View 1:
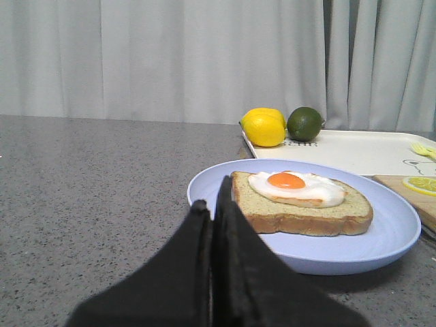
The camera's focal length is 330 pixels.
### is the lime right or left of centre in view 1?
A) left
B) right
B

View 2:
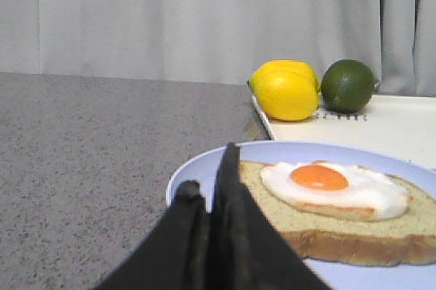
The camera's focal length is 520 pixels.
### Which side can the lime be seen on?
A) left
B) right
B

